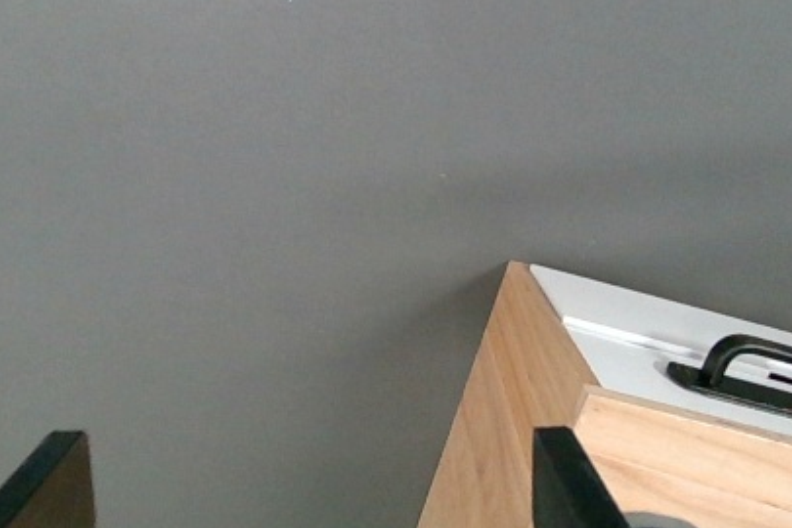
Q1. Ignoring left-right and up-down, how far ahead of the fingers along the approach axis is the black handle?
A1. ~10.3 in

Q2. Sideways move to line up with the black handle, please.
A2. right 8.1 in

